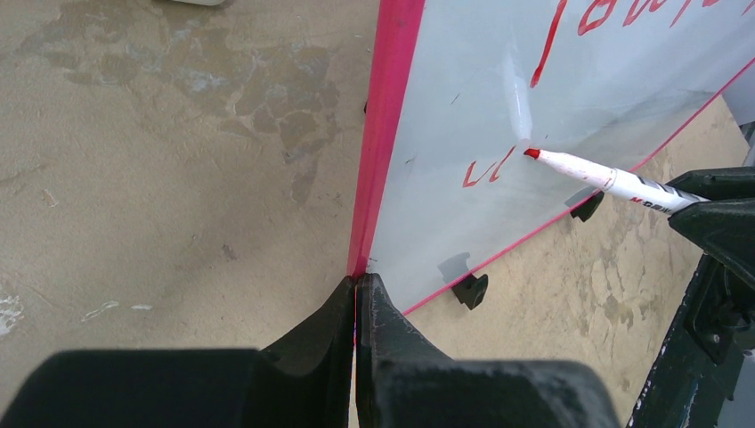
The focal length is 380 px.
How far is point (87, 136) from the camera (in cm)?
20.8
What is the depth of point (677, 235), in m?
0.448
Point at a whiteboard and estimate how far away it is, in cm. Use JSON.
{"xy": [486, 88], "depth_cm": 9.9}
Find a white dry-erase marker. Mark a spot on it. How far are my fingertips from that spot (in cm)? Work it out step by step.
Where the fingertips would meet: at (362, 280), depth ~ 14.8 cm
White dry-erase marker: at (617, 182), depth ~ 14.4 cm
Ahead = object depth - fingertip depth = 14.4 - 14.8 = -0.4 cm
Right of the fingertips ~ 9.6 cm
Down from the fingertips ~ -3.7 cm
Straight-line distance = sqrt(ahead**2 + right**2 + down**2) = sqrt((-0.4)**2 + 9.6**2 + (-3.7)**2) = 10.3 cm
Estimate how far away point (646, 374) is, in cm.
39.1
